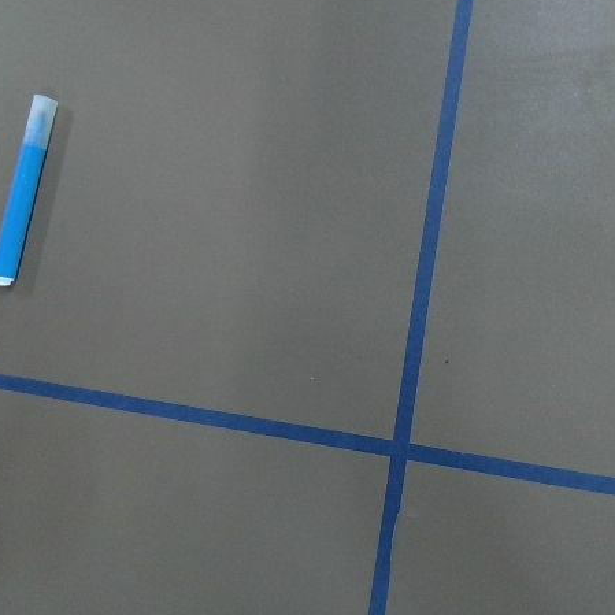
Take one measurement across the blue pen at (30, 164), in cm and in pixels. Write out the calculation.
True span ≈ 13.4 cm
Opposite edges: (0, 286), (47, 97)
Span in pixels = sqrt((47 - 0)^2 + (286 - 97)^2) = 195 px
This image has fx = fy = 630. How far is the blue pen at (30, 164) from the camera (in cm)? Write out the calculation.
Depth = focal length * true span / span in pixels = 630 * 13.4 / 195 = 43.3 cm
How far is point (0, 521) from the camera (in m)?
0.42
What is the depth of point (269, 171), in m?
0.42
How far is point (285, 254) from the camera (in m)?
0.41
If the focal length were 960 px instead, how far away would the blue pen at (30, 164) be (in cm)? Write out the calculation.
Depth = focal length * true span / span in pixels = 960 * 13.4 / 195 = 66.0 cm
